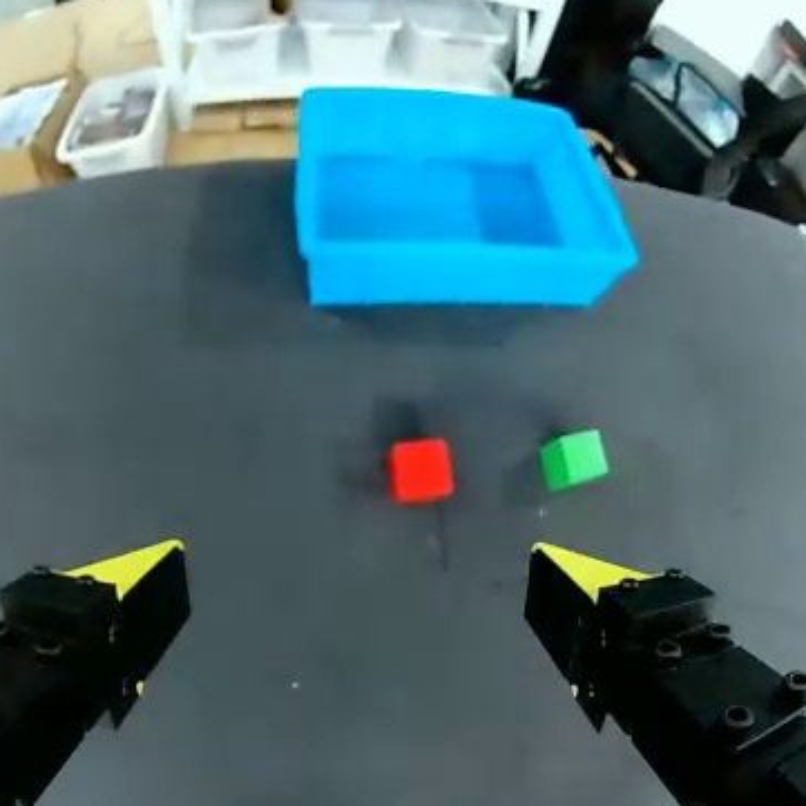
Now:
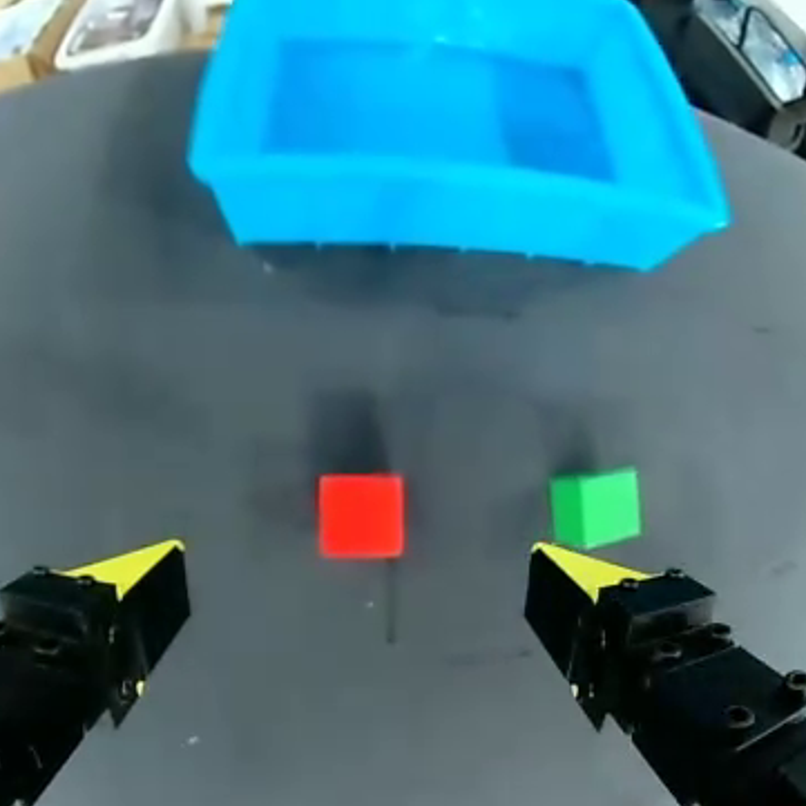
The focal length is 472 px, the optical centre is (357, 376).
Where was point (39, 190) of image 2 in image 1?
[139, 264]
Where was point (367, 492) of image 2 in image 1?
[426, 452]
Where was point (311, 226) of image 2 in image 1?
[365, 291]
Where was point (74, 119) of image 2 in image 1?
[159, 210]
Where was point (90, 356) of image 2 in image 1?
[205, 385]
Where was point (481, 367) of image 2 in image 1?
[483, 378]
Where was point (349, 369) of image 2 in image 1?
[397, 385]
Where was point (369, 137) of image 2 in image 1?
[390, 230]
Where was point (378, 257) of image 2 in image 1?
[407, 308]
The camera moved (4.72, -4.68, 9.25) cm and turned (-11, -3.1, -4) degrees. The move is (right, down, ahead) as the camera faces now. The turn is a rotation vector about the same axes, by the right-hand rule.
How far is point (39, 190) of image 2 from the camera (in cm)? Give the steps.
Same point in image 1: (139, 264)
Lens distortion: too large to triangulate
Depth by eye ≈ 21.4 cm
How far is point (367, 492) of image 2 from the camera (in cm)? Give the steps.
Same point in image 1: (426, 452)
Lens distortion: small
Corrected for the turn = (426, 452) rotated by (11, 3.1, 4) degrees = (449, 367)
Disparity in y = 367 - 492 = -125 px
Pixels from centre = 367 - 376 = -9 px
Depth = (focal length × move down - pixels from centre × move ahead) / disparity = (472 × (-4.68) - (-9) × 9.25) / (-125) = (-2208.96 - (-83.25)) / (-125) = -2125.71 / (-125) = 17.0 cm
